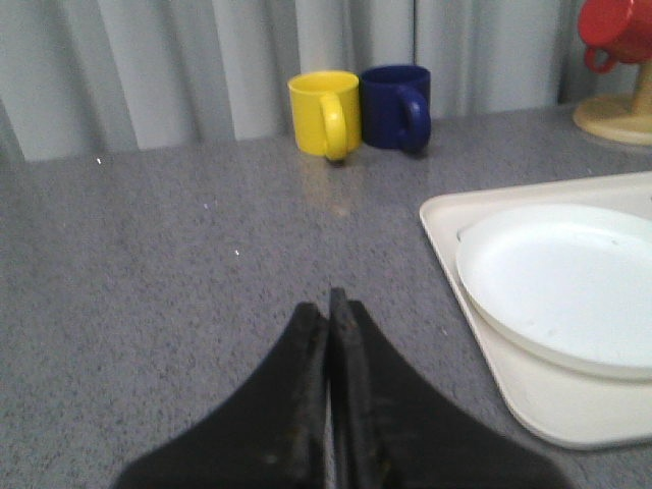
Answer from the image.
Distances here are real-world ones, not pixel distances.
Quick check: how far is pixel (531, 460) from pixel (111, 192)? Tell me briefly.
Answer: Around 60.5 cm, point to point.
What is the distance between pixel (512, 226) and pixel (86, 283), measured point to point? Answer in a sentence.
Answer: I get 37.7 cm.
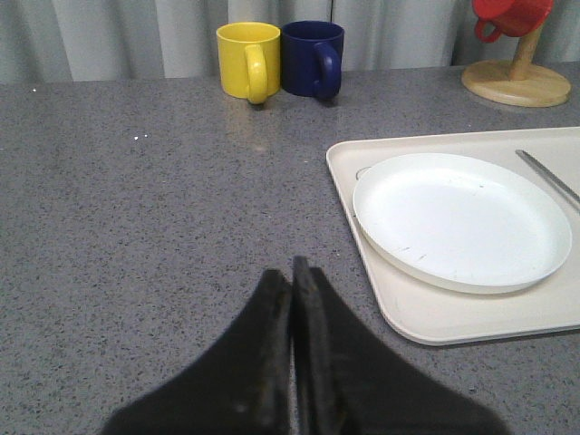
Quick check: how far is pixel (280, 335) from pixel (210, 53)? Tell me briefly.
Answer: Around 65.0 cm, point to point.
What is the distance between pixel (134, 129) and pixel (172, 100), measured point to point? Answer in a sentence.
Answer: I get 8.9 cm.
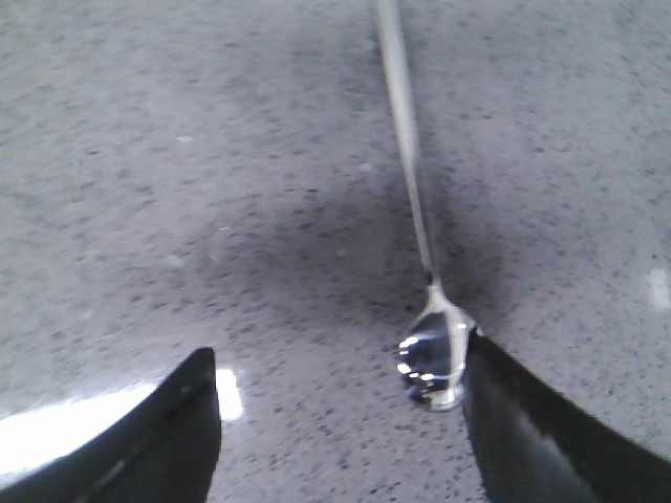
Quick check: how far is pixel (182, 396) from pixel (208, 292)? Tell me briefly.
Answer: Around 12.2 cm, point to point.
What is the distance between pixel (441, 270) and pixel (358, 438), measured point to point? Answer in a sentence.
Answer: I get 7.9 cm.
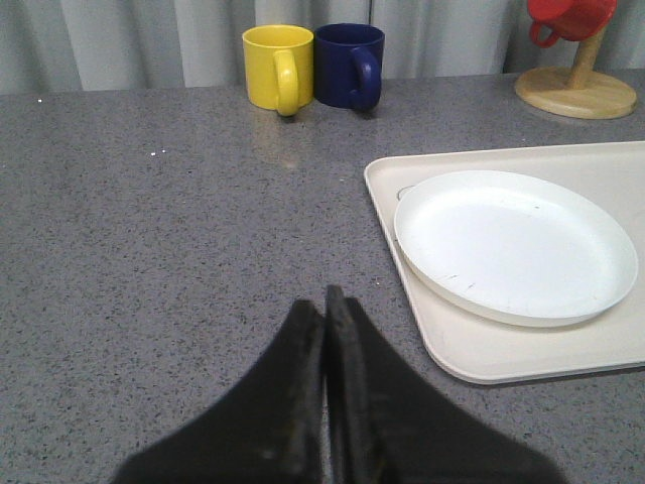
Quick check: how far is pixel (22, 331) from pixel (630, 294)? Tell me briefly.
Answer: Around 43.4 cm, point to point.
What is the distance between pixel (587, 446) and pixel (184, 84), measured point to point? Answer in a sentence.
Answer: I get 62.0 cm.
